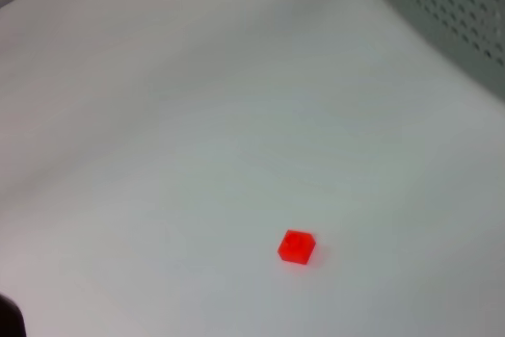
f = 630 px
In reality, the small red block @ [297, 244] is 1.8 centimetres wide.
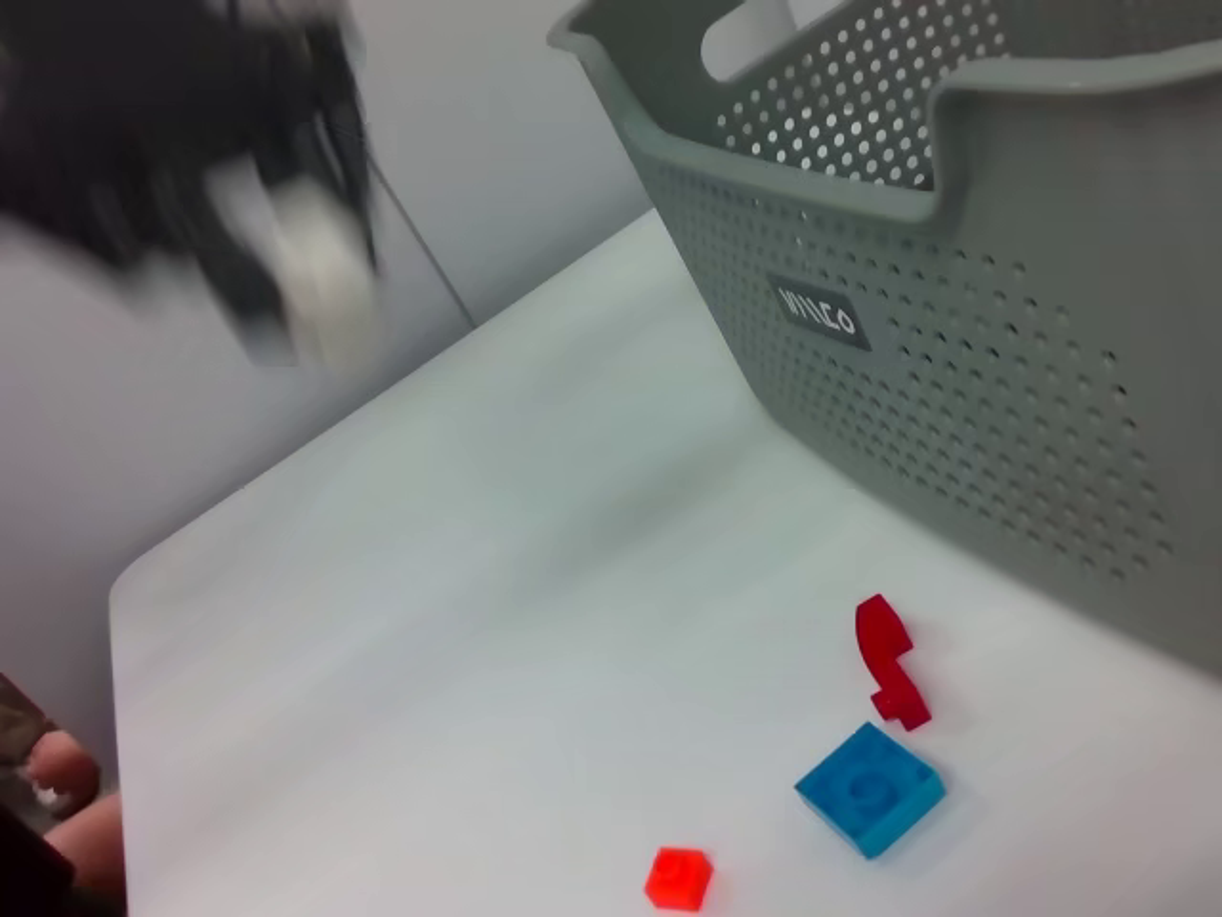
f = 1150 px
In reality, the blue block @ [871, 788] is 3.2 centimetres wide.
